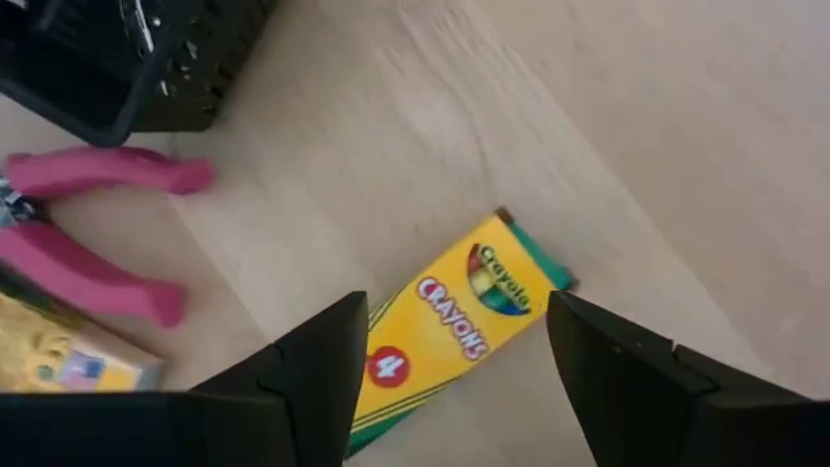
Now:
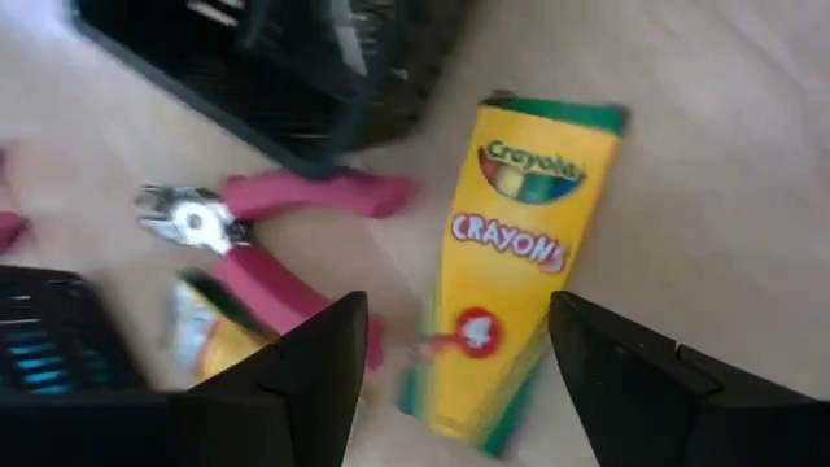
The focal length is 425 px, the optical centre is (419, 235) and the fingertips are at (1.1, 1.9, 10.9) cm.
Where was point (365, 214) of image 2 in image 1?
[164, 190]
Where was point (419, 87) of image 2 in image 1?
[214, 86]
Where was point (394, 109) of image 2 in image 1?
[193, 102]
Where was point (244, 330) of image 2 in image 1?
[29, 306]
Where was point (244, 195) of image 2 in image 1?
[32, 173]
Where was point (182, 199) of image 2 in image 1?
out of view
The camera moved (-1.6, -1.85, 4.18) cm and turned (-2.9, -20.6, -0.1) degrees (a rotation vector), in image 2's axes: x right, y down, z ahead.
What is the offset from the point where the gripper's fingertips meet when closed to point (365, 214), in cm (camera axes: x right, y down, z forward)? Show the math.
Match in image 1: (164, 190)
Lens distortion: small
Without the rotation = (164, 190) rotated by (2.9, 20.6, 0.1) degrees = (340, 175)
Disparity in y = 175 − 214 = -39 px
Pixels from centre = 175 − 235 = -60 px
Depth = (focal length × move down − pixels from centre × move ahead) ÷ disparity = (425 × (-1.85) − (-60) × 4.18) ÷ (-39) = (-786.25 − (-250.8)) ÷ (-39) = -535.45 ÷ (-39) = 13.7 cm
Right of the camera = (x − centre x) × depth ÷ focal length = (365 − 419) × 13.7 ÷ 425 = -1.7 cm
Down from the camera = (y − centre y) × depth ÷ focal length = (214 − 235) × 13.7 ÷ 425 = -0.7 cm
From the fingertips = (right, down, depth) − fingertips = (-1.7, -0.7, 13.7) − (1.1, 1.9, 10.9) = (-2.8, -2.6, 2.8) cm
Between the fingers? no
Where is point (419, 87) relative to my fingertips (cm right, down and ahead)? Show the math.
Match in image 1: (214, 86)
Lens distortion: small
Without the rotation = (214, 86) rotated by (2.9, 20.6, 0.1) degrees = (379, 77)
Disparity in x = 379 − 419 = -40 px
Pixels from centre = 379 − 419 = -40 px
Depth = (focal length × move right − pixels from centre × move ahead) ÷ disparity = (425 × (-1.6) − (-40) × 4.18) ÷ (-40) = (-680 − (-167.2)) ÷ (-40) = -512.8 ÷ (-40) = 12.8 cm
Right of the camera = (x − centre x) × depth ÷ focal length = (419 − 419) × 12.8 ÷ 425 = 0.0 cm
Down from the camera = (y − centre y) × depth ÷ focal length = (87 − 235) × 12.8 ÷ 425 = -4.5 cm
From the fingertips = (right, down, depth) − fingertips = (0.0, -4.5, 12.8) − (1.1, 1.9, 10.9) = (-1.1, -6.4, 1.9) cm
Between the fingers? no
